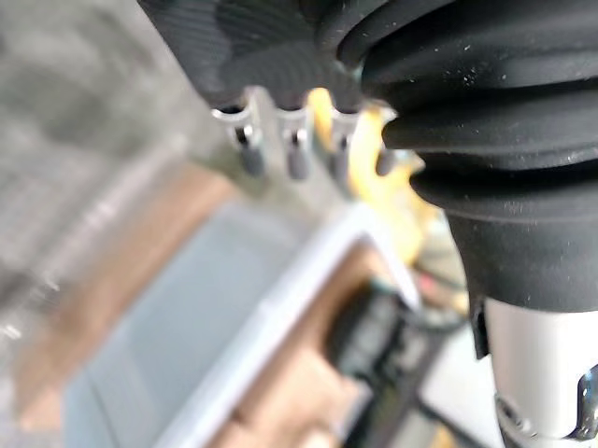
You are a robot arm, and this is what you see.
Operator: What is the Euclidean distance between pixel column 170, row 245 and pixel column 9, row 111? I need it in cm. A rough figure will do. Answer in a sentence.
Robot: Measured in 3D, the distance from pixel column 170, row 245 to pixel column 9, row 111 is 31cm.
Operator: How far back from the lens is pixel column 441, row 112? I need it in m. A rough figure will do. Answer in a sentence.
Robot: The depth of pixel column 441, row 112 is 0.07m.
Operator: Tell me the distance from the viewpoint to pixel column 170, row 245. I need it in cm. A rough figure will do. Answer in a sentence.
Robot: In camera coordinates, pixel column 170, row 245 has a depth of 48cm.
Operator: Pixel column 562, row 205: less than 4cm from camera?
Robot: no
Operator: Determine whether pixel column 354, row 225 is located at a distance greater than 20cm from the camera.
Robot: yes
